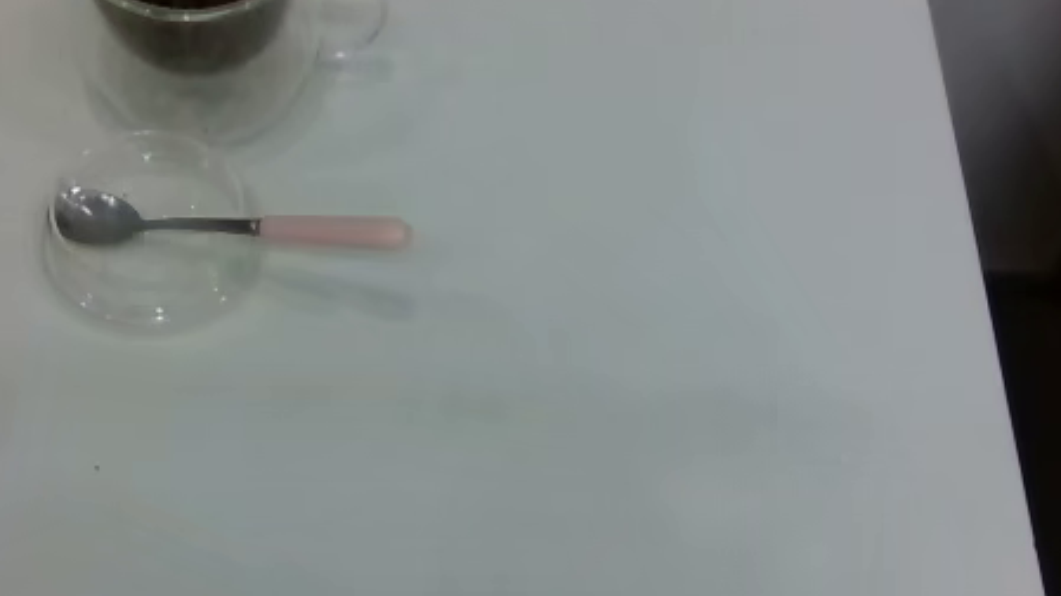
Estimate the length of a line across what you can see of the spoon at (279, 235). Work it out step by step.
Real size ≈ 13.6 cm
Endpoints: (52, 213), (403, 247)
Apparent size = √((403 − 52)² + (247 − 213)²) = 353 px
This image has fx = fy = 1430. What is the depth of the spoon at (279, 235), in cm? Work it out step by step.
Depth = focal length × real size ÷ apparent size = 1430 × 13.6 ÷ 353 = 55.1 cm
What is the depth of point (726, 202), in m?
0.58
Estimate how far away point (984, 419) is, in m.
0.54
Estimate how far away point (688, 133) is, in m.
0.59
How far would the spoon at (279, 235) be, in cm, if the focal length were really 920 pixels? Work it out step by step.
Depth = focal length × real size ÷ apparent size = 920 × 13.6 ÷ 353 = 35.4 cm
